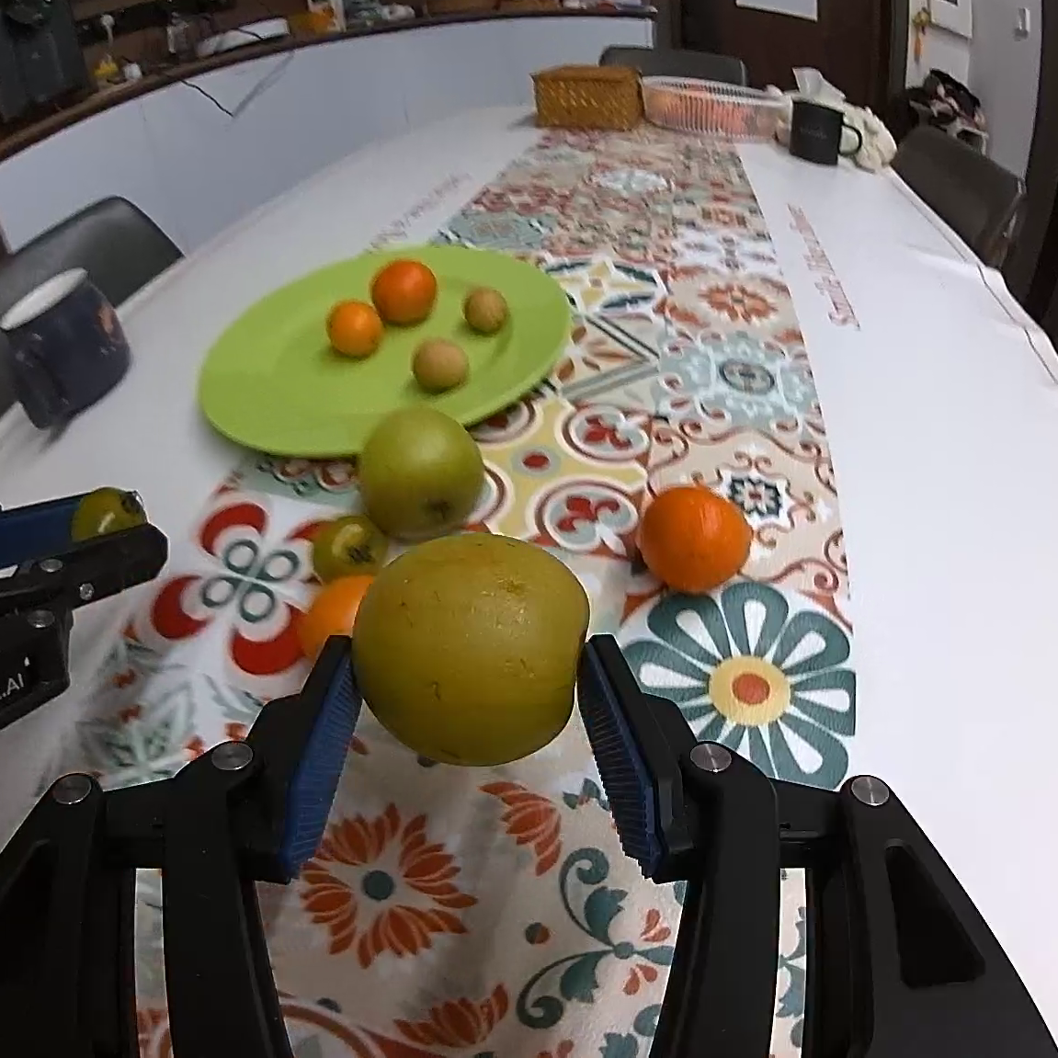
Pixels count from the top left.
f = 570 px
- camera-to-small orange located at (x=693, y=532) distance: 173 mm
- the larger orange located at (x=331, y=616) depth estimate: 174 mm
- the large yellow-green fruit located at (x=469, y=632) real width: 43 mm
